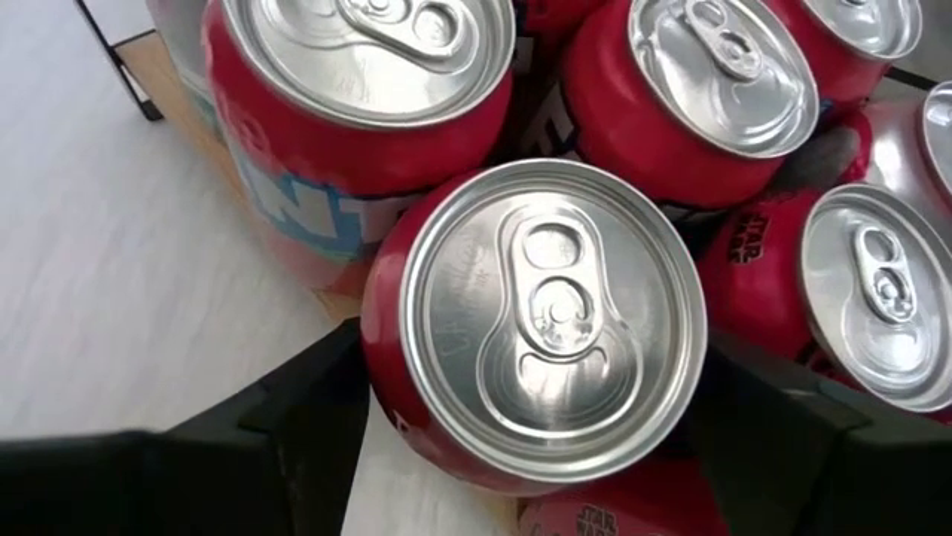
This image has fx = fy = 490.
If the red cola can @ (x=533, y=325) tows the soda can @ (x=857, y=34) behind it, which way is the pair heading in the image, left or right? left
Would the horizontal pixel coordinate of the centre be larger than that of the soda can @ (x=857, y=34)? no
